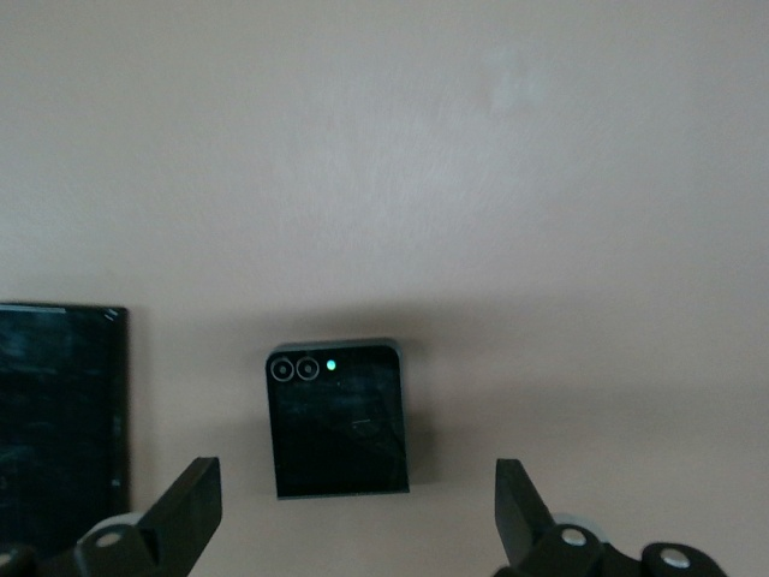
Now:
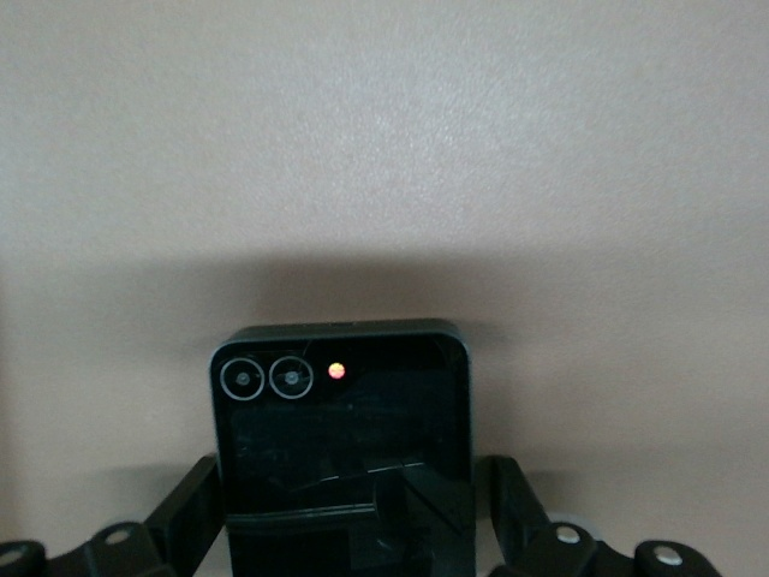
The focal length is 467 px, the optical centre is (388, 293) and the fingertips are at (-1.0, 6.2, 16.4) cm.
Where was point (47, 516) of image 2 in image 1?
[170, 452]
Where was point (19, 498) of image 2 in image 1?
[156, 442]
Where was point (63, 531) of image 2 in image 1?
[178, 461]
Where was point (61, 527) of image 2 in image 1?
[178, 458]
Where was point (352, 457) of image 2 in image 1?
[340, 411]
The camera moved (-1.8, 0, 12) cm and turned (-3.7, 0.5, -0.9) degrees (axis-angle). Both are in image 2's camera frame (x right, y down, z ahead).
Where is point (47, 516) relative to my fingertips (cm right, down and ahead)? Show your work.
In image 1: (170, 452)
Lens distortion: small
Corrected for the turn = (170, 452) rotated by (3.7, -0.5, 0.9) degrees = (167, 416)
Shift in x = 167 - 47 = 120 px
Pixels from centre = 167 - 388 = -221 px
Depth = (focal length * move right - pixels from centre * move ahead) / shift = (467 * (-1.8) - (-221) * 12) / 120 = (-840.6 - (-2652)) / 120 = 1811.4 / 120 = 15.1 cm
Right of the camera = (x - centre x) * depth / focal length = (47 - 388) * 15.1 / 467 = -11.0 cm
Down from the camera = (y - centre y) * depth / focal length = (516 - 293) * 15.1 / 467 = 7.2 cm
From the fingertips = (right, down, depth) - fingertips = (-11.0, 7.2, 15.1) - (-1.0, 6.2, 16.4) = (-10.0, 1.0, -1.3) cm
Is that point where the fingertips would close? no
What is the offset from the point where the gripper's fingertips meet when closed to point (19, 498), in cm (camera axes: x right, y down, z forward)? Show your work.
In image 1: (156, 442)
Lens distortion: small
Corrected for the turn = (156, 442) rotated by (3.7, -0.5, 0.9) degrees = (153, 406)
Shift in x = 153 - 19 = 134 px
Pixels from centre = 153 - 388 = -235 px
Depth = (focal length * move right - pixels from centre * move ahead) / shift = (467 * (-1.8) - (-235) * 12) / 134 = (-840.6 - (-2820)) / 134 = 1979.4 / 134 = 14.8 cm
Right of the camera = (x - centre x) * depth / focal length = (19 - 388) * 14.8 / 467 = -11.7 cm
Down from the camera = (y - centre y) * depth / focal length = (498 - 293) * 14.8 / 467 = 6.5 cm
From the fingertips = (right, down, depth) - fingertips = (-11.7, 6.5, 14.8) - (-1.0, 6.2, 16.4) = (-10.7, 0.3, -1.6) cm
Is that point where the fingertips would close? no
